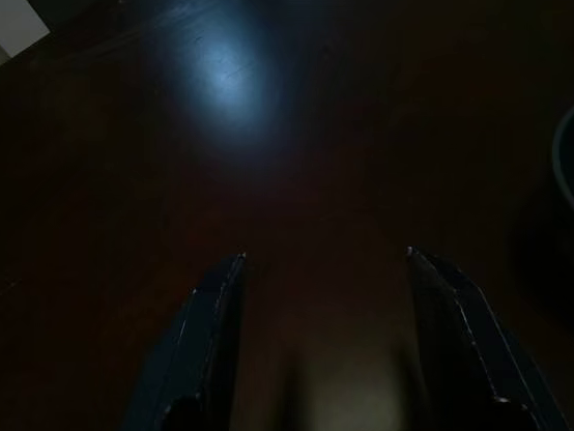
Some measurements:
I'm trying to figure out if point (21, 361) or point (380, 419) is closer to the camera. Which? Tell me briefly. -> Of point (380, 419) and point (21, 361), the one nearer the lens is point (380, 419).
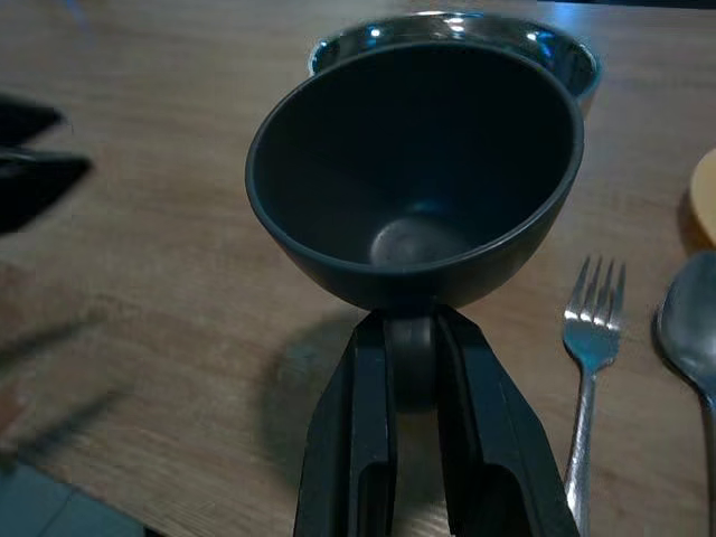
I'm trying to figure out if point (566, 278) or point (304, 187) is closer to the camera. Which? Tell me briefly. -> Of point (304, 187) and point (566, 278), the one nearer the lens is point (304, 187).
